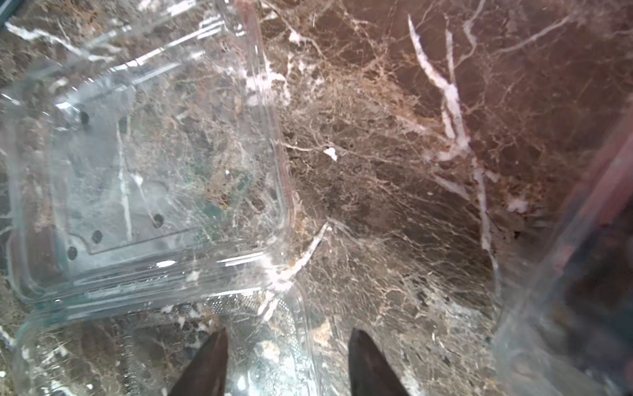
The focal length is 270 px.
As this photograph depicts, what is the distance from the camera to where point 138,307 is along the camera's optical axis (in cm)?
18.7

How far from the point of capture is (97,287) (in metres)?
0.192

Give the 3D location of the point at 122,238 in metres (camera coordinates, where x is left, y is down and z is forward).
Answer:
(0.145, 0.028, 0.190)

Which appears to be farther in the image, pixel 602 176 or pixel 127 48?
pixel 127 48

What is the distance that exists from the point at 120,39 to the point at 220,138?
0.117m

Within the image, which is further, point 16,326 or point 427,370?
point 16,326

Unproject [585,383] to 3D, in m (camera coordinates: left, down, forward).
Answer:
(-0.129, 0.084, 0.154)

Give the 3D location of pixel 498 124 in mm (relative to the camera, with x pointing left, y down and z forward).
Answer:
(-96, -37, 160)

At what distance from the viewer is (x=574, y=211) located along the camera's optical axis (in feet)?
0.509

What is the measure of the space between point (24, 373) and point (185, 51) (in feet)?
0.891

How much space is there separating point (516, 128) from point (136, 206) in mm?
244

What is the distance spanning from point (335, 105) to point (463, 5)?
8.6cm

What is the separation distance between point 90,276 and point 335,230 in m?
0.188

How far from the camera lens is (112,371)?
18.9 centimetres

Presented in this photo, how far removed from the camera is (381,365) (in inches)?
3.15

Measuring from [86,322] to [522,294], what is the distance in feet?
0.937

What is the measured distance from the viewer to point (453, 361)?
0.528ft

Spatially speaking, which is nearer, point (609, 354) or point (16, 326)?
point (609, 354)

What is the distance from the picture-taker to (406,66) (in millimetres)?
166

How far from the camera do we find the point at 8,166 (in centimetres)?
20.7

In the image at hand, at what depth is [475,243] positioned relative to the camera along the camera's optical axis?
161mm
